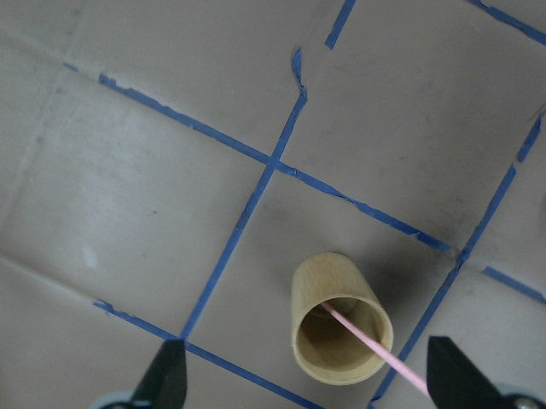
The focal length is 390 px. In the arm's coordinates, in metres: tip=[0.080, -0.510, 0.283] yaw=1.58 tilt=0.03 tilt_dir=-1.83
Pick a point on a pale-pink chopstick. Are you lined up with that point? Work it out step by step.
Pale-pink chopstick: at (376, 347)
Where the gripper would land: (294, 234)
Offset right in the picture ≈ 0.065 m
Offset up in the picture ≈ -0.075 m
Picture right, in the arm's axes = (cos(yaw), sin(yaw)) = (cos(1.58), sin(1.58)) = (-0.009, 1.000)
Picture up, in the arm's axes = (-sin(yaw), cos(yaw)) = (-1.000, -0.009)
Move = offset right * picture right + offset up * picture up = 0.065 * (-0.009, 1.000) + (-0.075) * (-1.000, -0.009) = (0.074, 0.066) m
New position = tip + move = (0.080, -0.510) + (0.074, 0.066) = (0.154, -0.444) m
Distance to move = sqrt(0.074^2 + 0.066^2) = 0.099 m
Lined up (within 0.02 m)? 0.099 >= 0.02, so no
